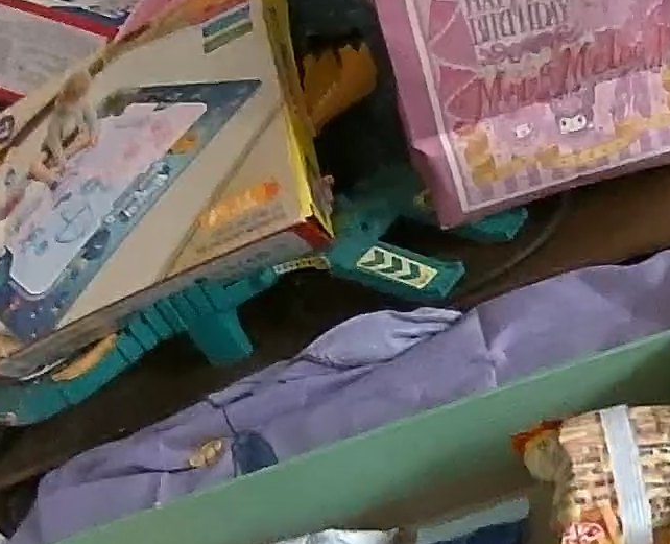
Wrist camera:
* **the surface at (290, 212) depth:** 505 millimetres
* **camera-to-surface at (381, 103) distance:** 626 millimetres
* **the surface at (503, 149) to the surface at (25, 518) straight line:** 476 millimetres
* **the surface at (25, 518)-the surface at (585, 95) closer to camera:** the surface at (585, 95)
